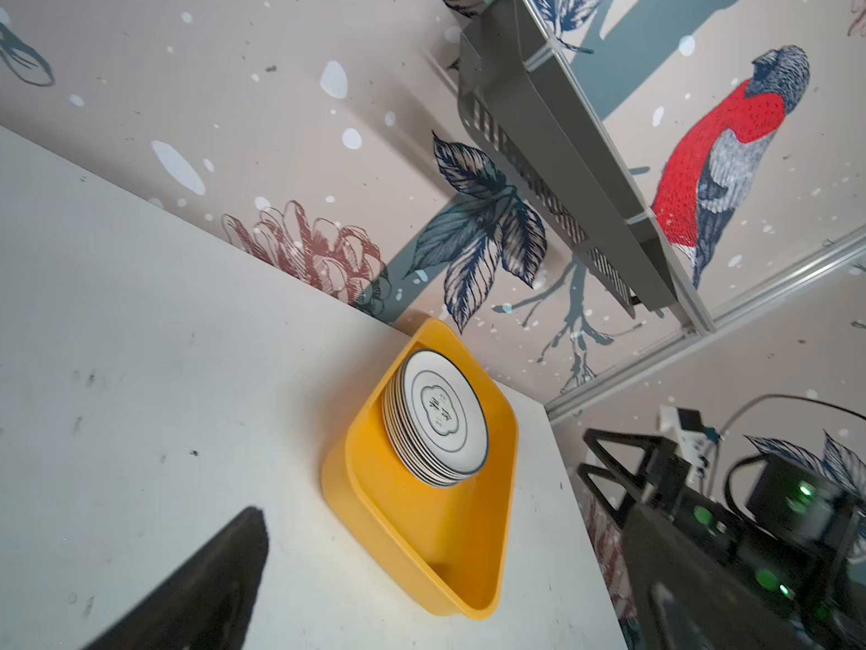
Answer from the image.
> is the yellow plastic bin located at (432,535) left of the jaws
yes
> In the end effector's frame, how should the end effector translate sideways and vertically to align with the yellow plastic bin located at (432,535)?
0.010 m to the left and 0.373 m down
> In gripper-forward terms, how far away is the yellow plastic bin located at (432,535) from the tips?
0.248 m
